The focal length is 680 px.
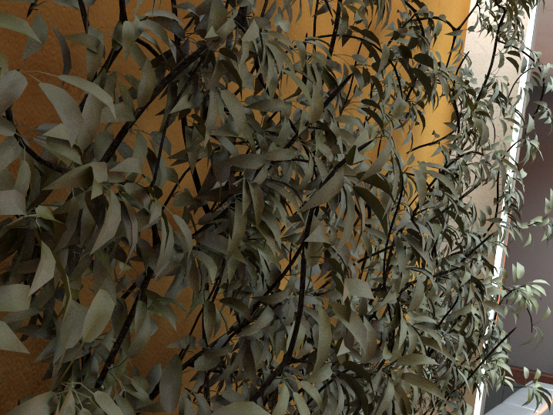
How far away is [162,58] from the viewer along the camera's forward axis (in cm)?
103

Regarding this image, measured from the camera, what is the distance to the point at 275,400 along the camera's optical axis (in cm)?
129

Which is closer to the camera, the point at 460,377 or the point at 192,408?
the point at 192,408

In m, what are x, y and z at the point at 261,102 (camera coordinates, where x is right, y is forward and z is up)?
(-0.02, 1.08, 0.17)

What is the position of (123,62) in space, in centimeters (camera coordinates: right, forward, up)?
(-27, 122, 26)

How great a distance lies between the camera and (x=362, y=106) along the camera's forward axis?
1490 mm

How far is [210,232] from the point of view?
1025 mm

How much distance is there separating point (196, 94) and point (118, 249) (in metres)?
0.27

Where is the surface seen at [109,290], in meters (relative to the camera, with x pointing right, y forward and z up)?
(-0.23, 0.94, -0.11)

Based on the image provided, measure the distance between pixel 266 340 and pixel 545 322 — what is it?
16.6ft

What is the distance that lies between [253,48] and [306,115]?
0.15m

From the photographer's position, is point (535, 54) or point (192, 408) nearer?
point (192, 408)

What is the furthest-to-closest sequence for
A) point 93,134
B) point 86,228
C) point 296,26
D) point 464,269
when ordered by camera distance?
point 296,26, point 464,269, point 86,228, point 93,134

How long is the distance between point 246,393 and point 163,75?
22.5 inches

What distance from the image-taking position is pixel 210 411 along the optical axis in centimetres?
107

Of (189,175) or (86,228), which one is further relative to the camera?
(189,175)

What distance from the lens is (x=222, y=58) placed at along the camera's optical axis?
96 centimetres

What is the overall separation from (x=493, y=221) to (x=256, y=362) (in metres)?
1.53

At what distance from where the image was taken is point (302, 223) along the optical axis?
4.62 ft

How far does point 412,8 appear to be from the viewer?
62.4 inches

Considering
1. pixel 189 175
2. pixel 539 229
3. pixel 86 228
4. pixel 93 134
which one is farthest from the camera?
pixel 539 229

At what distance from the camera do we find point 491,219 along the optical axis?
244 cm

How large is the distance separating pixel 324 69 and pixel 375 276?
2.93 feet
